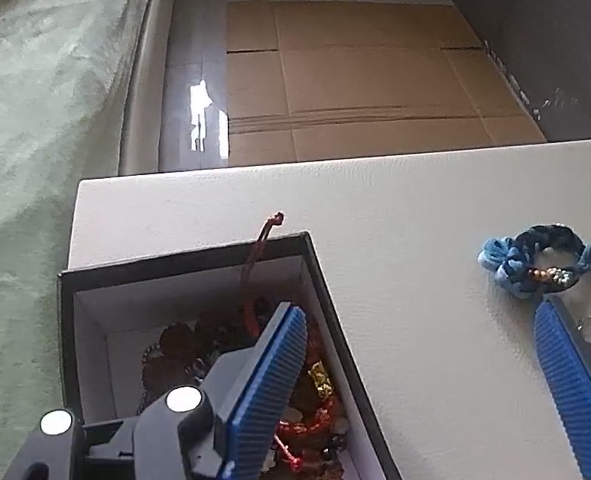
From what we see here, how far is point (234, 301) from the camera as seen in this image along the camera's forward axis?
20.2 centimetres

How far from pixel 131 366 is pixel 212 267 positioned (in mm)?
72

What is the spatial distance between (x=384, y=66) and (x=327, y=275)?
0.946 metres

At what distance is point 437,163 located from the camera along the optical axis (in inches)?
11.49

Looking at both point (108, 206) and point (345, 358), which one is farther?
point (108, 206)

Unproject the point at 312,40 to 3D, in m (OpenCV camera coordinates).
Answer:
(0.026, -0.499, 1.113)

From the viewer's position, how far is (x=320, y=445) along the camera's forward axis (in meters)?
0.174

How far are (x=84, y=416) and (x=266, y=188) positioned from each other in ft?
0.551

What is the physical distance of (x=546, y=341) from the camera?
0.103 meters

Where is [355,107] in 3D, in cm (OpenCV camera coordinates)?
(12.4, -28.5, 98.1)

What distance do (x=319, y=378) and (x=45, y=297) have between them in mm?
165

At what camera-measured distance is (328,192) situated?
0.904 ft

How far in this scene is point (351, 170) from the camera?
28.6 centimetres

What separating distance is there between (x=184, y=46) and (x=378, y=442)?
1.125 m

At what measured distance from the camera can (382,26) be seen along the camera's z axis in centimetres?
116.6

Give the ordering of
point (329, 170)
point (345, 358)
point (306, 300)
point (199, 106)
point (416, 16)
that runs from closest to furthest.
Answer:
point (345, 358), point (306, 300), point (329, 170), point (199, 106), point (416, 16)

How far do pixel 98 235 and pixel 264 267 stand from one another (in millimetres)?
117

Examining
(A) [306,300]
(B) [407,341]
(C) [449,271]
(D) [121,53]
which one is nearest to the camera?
(A) [306,300]

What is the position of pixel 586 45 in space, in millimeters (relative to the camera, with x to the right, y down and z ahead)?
(572, -393, 754)

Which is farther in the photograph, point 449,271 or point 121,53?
point 121,53

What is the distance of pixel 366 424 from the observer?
15.4cm

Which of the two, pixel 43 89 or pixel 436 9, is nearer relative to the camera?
pixel 43 89

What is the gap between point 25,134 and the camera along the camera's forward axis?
300mm
